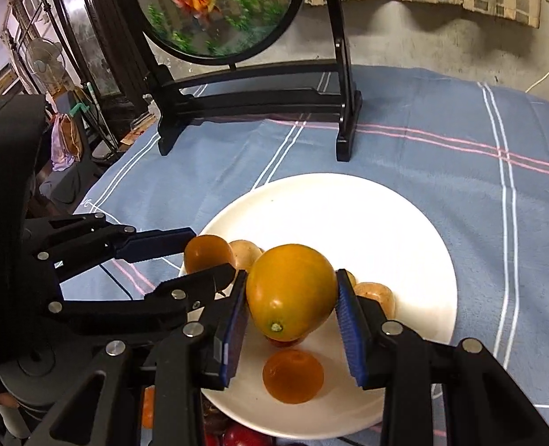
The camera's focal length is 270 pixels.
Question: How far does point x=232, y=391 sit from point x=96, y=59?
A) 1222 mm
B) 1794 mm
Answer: B

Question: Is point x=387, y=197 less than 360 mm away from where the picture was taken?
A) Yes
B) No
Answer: A

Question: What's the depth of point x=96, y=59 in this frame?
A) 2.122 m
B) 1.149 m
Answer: B

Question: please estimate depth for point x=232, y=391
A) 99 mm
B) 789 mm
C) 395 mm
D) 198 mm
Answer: D

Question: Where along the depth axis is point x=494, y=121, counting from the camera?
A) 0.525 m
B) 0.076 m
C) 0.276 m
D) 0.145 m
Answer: C

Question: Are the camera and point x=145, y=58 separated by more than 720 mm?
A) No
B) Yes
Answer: A

